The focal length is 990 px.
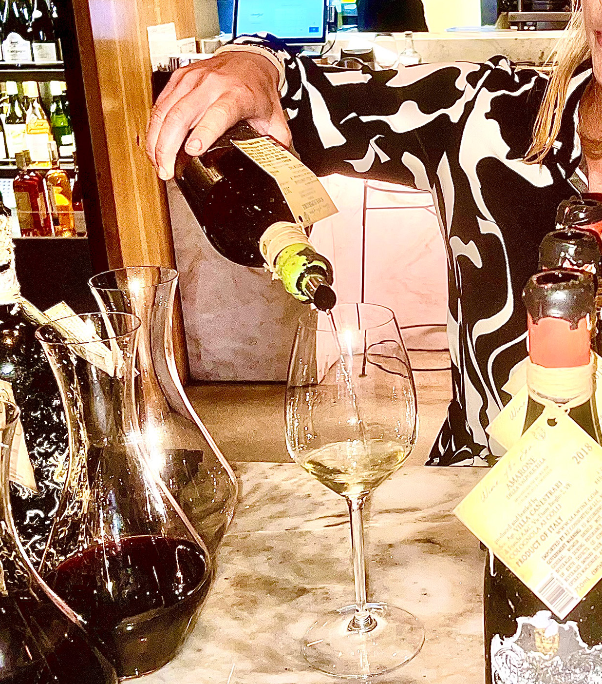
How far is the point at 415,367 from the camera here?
3.38 m

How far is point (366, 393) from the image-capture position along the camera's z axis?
78 centimetres

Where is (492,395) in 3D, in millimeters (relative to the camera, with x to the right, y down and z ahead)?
(262, 73, 1361)

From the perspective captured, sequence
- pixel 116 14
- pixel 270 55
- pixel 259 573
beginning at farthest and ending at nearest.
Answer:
1. pixel 116 14
2. pixel 270 55
3. pixel 259 573

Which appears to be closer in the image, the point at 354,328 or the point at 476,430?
the point at 354,328

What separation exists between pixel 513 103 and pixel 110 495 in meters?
0.88

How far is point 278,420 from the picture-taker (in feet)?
10.9

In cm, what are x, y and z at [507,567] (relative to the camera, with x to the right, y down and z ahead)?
(12, 14, 60)

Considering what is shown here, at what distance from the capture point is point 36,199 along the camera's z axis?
11.1ft

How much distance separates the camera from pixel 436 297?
3314mm

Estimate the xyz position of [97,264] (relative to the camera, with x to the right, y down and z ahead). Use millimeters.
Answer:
(-669, -255, 3292)

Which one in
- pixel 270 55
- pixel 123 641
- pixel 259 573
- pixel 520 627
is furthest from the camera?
pixel 270 55

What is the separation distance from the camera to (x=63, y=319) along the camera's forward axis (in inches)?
28.8

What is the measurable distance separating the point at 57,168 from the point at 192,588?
285 centimetres

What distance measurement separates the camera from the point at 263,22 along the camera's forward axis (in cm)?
401

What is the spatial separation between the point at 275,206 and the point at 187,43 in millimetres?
2730

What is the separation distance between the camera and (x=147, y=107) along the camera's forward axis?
3.42 metres

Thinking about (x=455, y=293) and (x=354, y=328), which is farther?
(x=455, y=293)

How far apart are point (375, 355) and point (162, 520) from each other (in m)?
0.20

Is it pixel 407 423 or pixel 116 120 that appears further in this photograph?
pixel 116 120

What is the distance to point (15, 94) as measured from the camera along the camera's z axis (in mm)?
3438

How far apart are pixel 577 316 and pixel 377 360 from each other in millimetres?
280

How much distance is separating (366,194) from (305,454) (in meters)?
2.49
